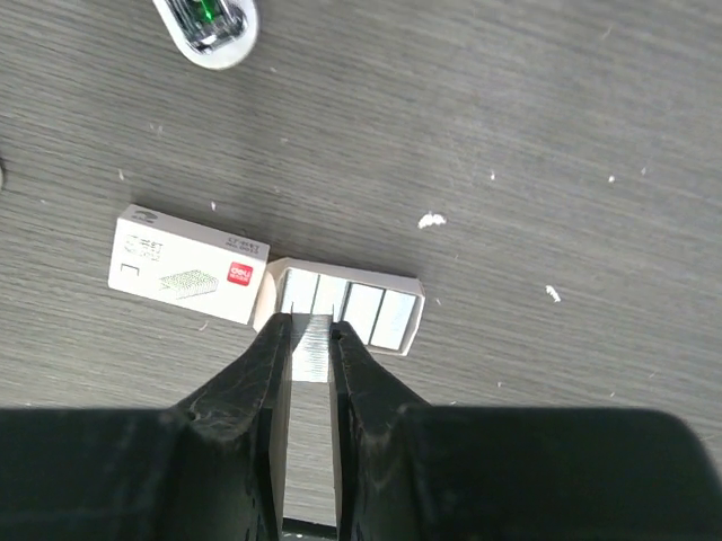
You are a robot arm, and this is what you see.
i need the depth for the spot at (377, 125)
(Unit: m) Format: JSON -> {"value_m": 0.171}
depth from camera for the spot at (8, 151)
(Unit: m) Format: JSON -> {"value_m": 0.163}
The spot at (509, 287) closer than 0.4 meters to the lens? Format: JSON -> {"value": true}
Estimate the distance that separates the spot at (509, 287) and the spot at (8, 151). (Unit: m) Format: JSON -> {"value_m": 0.199}
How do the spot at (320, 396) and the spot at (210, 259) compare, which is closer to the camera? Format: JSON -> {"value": "spot at (210, 259)"}
